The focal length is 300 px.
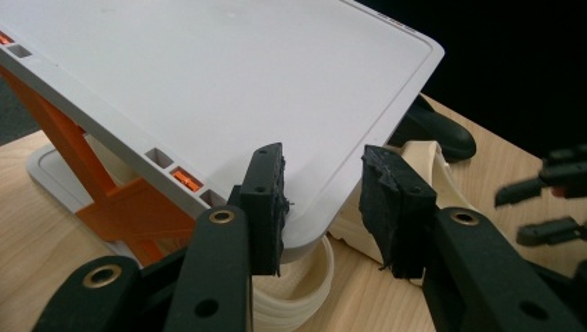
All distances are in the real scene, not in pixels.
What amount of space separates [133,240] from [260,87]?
0.381ft

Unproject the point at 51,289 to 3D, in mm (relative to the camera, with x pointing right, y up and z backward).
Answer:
(-177, -90, -218)

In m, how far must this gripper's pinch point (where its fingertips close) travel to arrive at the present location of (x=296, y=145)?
0.025

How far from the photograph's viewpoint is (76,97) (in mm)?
116

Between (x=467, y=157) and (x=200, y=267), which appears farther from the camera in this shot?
(x=467, y=157)

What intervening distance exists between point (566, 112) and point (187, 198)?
753 mm

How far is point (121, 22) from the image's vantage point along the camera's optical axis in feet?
0.531

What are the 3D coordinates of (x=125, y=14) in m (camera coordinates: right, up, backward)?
(-0.095, 0.086, -0.168)

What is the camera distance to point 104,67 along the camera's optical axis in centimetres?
13.6

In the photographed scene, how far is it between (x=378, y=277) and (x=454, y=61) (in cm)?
56.6

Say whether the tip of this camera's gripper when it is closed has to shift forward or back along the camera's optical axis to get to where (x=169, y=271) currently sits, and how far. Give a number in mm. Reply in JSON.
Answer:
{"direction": "back", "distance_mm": 45}

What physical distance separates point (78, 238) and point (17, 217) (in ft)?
0.170

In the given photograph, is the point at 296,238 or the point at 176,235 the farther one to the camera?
the point at 176,235

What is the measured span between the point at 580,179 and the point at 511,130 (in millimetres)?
468

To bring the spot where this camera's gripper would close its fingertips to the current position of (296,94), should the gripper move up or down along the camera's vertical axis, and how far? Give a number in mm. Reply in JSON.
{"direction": "up", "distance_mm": 39}

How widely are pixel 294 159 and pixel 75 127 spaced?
0.349ft

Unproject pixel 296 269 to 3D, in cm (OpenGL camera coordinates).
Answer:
(0.2, -7.7, -22.6)

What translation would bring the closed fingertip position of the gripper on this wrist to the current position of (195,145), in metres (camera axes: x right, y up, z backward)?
(-0.048, 0.010, -0.007)

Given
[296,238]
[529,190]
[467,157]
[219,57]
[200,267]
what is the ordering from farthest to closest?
[467,157]
[529,190]
[219,57]
[296,238]
[200,267]

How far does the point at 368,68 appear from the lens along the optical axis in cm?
19.6

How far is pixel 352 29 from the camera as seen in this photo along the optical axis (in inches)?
9.09

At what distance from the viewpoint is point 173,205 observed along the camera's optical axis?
0.122 m

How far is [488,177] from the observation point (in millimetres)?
423

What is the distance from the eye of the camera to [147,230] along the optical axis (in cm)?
15.4

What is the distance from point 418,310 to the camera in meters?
0.275

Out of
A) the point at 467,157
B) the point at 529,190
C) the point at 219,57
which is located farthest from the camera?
the point at 467,157

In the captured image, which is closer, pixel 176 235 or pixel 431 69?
pixel 176 235
